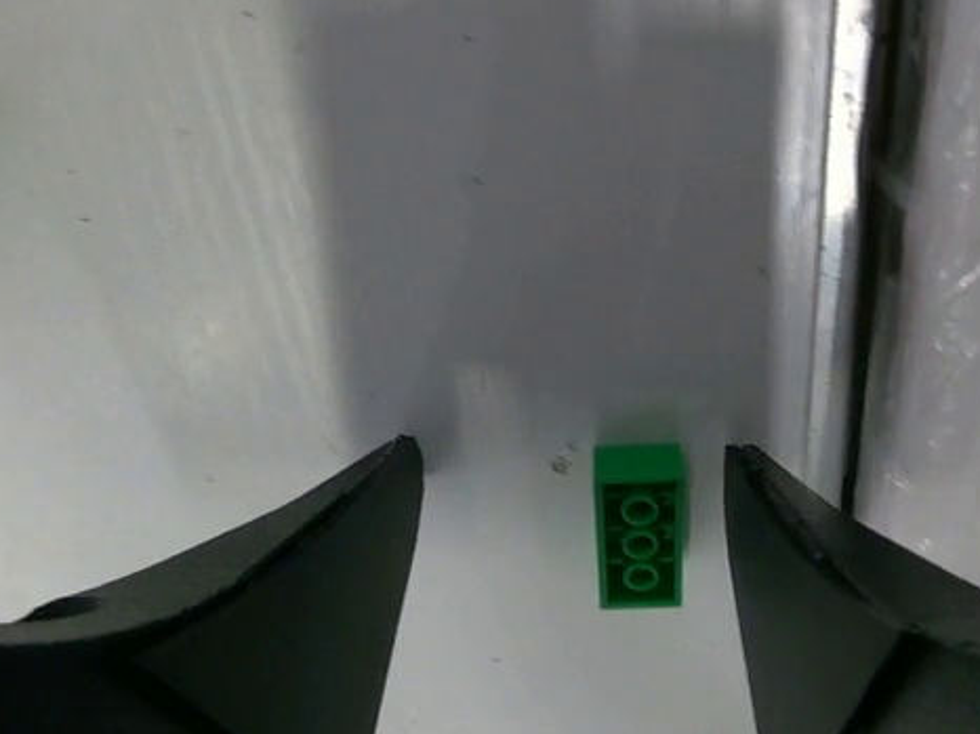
[request] To push the small green rectangular plastic brick at (642, 522) closer to the metal rail at (848, 165), which way in the camera image should the gripper shove it, right or left? Answer in JSON.
[reply] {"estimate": "right"}
[request] If someone who confuses left with right were asked to point at the object on the left here, which would they point at, the small green rectangular plastic brick at (642, 522) or the metal rail at (848, 165)? Answer in JSON.
[reply] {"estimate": "the metal rail"}
